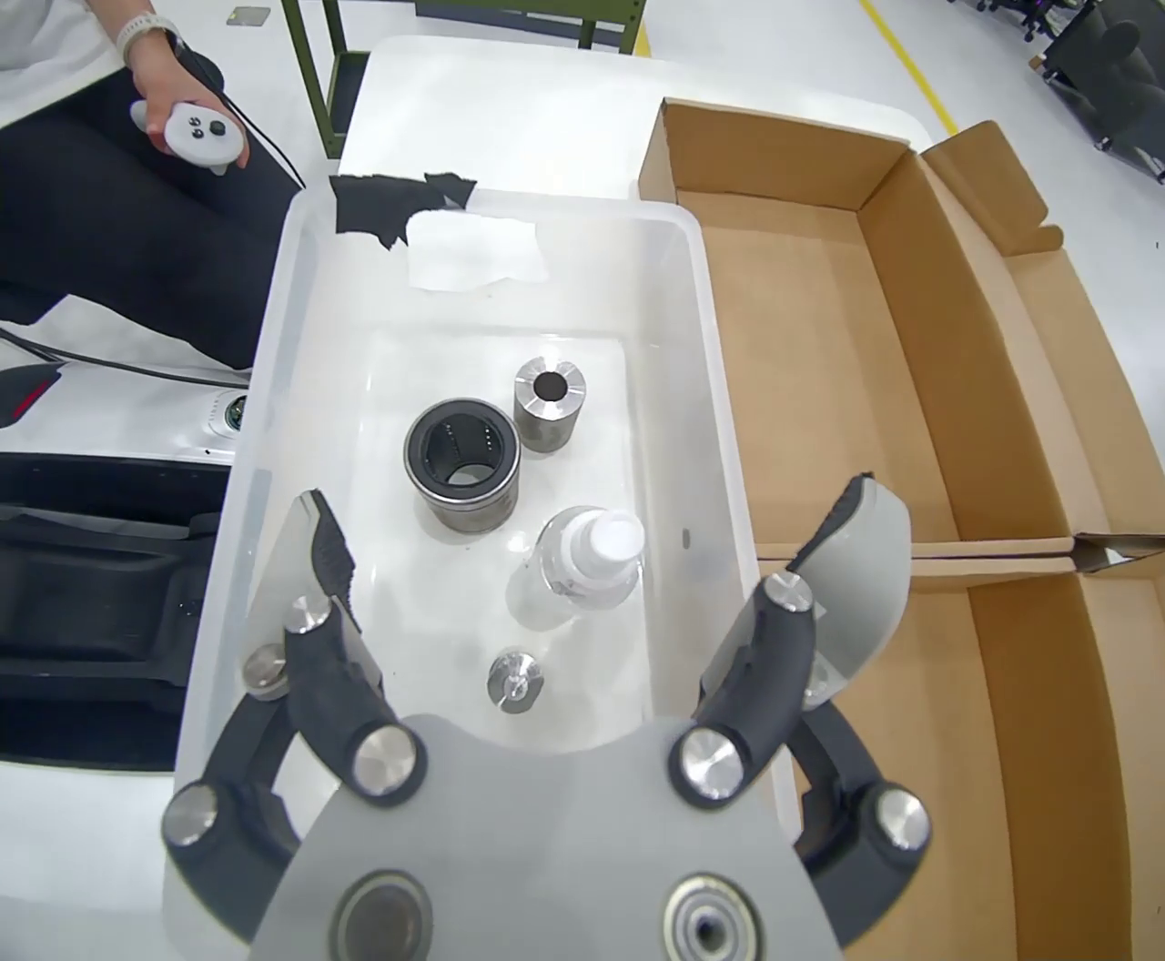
more distant: the small metal plug or the grey metal cylinder	the grey metal cylinder
the small metal plug aperture needed	2.3 cm
